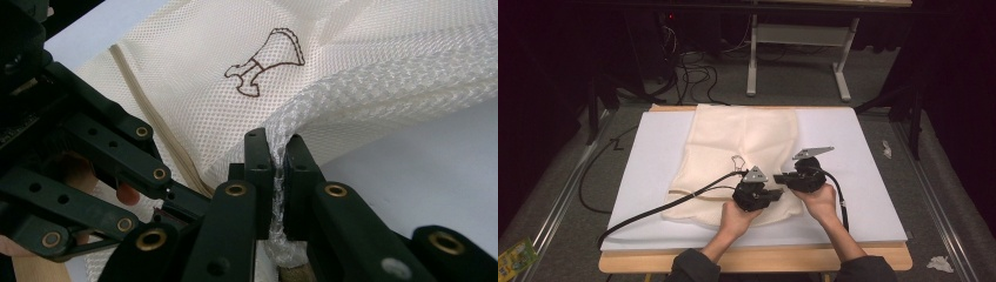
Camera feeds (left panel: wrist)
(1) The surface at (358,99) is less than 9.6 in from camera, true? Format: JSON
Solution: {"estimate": true}
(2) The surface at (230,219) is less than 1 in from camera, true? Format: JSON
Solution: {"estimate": false}
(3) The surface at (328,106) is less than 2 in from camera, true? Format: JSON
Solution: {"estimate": false}
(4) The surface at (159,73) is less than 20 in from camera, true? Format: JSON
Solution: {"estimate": true}
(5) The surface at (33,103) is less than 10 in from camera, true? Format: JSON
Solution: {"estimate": true}
